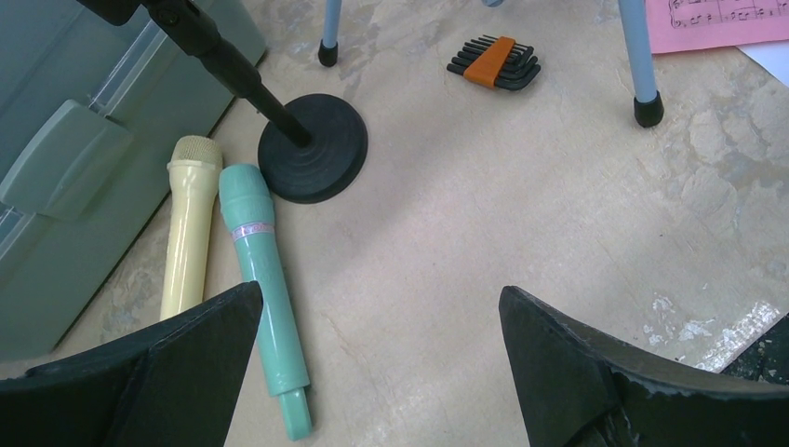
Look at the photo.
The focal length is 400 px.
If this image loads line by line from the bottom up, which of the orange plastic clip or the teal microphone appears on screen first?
the teal microphone

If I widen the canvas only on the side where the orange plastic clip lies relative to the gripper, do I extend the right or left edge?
right

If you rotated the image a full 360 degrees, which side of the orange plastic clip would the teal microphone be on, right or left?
left

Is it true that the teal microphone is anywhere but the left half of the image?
no

